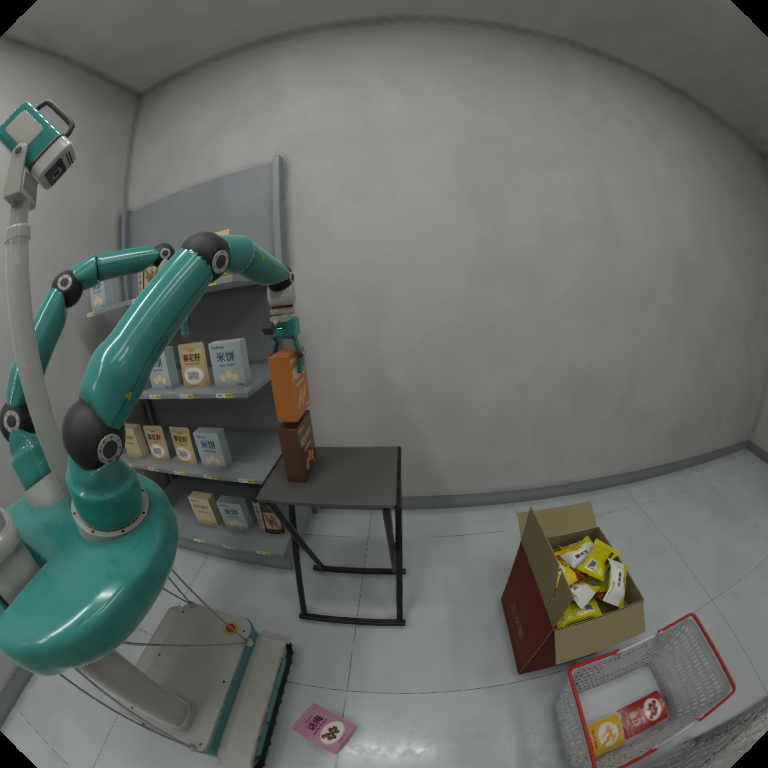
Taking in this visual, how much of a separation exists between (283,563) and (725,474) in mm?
3057

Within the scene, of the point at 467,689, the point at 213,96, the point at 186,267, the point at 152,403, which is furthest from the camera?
the point at 152,403

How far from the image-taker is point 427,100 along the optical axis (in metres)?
0.983

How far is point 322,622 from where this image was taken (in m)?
0.954

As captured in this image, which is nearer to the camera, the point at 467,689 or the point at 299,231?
the point at 467,689

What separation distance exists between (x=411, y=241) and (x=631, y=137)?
1443mm

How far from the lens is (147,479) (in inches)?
19.73

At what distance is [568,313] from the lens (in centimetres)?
125.6

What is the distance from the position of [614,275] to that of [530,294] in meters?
0.503

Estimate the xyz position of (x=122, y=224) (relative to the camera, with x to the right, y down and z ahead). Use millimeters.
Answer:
(-1460, -891, 1141)

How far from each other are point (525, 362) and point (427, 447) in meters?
0.626

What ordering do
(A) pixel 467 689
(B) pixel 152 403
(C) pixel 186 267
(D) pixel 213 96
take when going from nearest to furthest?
(C) pixel 186 267, (A) pixel 467 689, (D) pixel 213 96, (B) pixel 152 403

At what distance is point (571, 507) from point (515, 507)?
0.659 metres

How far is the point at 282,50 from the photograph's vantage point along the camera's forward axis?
877mm

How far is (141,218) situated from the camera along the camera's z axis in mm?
1166

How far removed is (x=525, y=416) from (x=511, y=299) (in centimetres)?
57.5

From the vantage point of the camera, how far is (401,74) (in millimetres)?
937

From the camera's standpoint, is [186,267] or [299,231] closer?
[186,267]

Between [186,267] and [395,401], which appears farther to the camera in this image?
[395,401]

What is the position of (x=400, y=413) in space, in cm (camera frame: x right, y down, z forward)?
(7.7, 13.8, 145.5)

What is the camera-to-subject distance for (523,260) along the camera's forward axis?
3.940 ft

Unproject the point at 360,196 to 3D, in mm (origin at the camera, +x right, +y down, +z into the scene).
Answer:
(-100, -796, 1158)

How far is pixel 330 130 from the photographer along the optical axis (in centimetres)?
105.6
